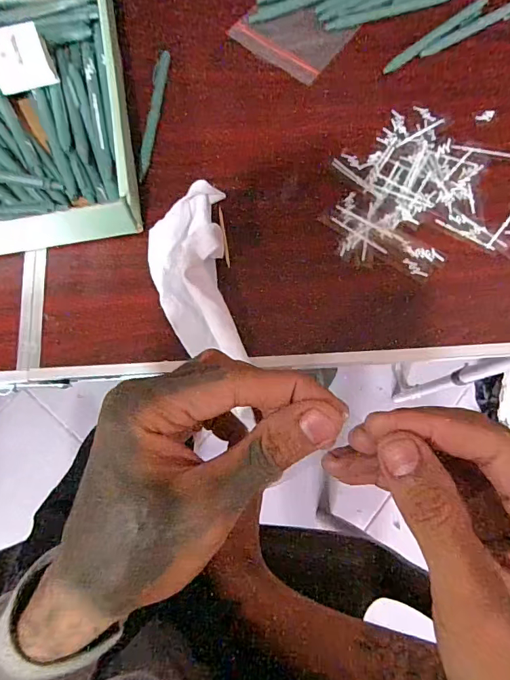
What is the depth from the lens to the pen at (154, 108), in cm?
41.3
